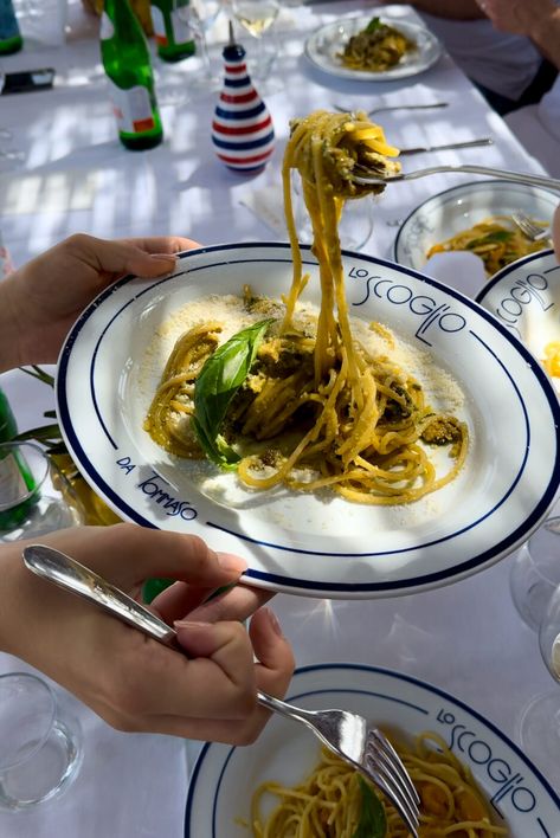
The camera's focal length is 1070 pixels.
<question>Give me the longest visible dimension of the white ceramic dish at x=352, y=26. Answer in centimetres.</question>
<answer>about 27 centimetres</answer>
<question>Is the silver knife at x=448, y=146 farther from the camera than the striped ceramic carafe at x=240, y=117, or is it the other way around?</question>
<answer>the striped ceramic carafe</answer>
<question>I need the length of the fork at x=396, y=108. Answer in centimetres.</question>
<answer>about 20 centimetres</answer>
<question>The length of the striped ceramic carafe at x=240, y=117 is what? Answer in centimetres.</question>
<answer>about 21 centimetres</answer>
<question>How wide does the hand have to open to take the striped ceramic carafe at x=240, y=117? Answer in centimetres.</question>
<answer>about 9 centimetres</answer>
<question>How far away does the white ceramic dish at x=352, y=26 sit from the point where this was shot? Answer in centimetres.</question>
<answer>about 213 centimetres</answer>
